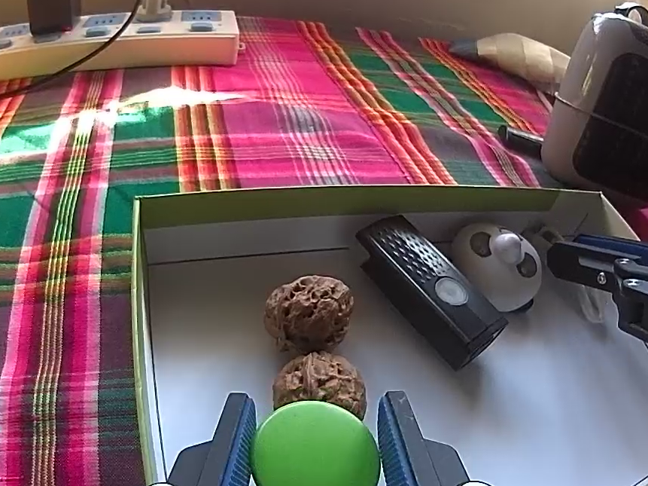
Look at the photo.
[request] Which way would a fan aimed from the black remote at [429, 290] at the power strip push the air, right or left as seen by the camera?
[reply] left
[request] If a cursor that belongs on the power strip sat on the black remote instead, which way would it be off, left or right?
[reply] right
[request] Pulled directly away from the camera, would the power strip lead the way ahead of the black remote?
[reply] yes
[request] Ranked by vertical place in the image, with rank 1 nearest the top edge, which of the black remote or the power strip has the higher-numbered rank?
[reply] the black remote
